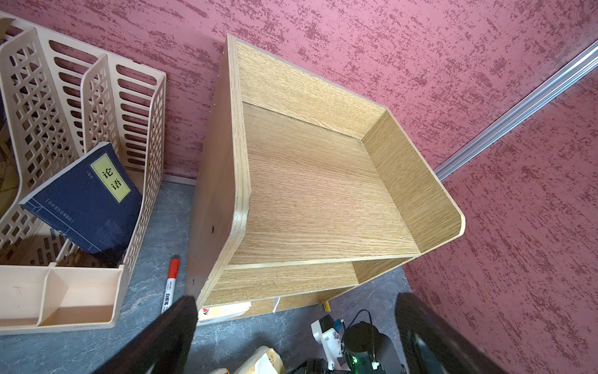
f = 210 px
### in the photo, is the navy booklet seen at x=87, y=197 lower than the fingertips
No.

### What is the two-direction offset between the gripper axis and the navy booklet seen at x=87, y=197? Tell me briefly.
You'd move 340 mm left and 82 mm down.

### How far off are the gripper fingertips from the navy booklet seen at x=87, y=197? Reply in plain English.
Straight-line range from the fingertips to the navy booklet seen at x=87, y=197: 421 mm.

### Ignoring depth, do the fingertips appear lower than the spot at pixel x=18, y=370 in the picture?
No.

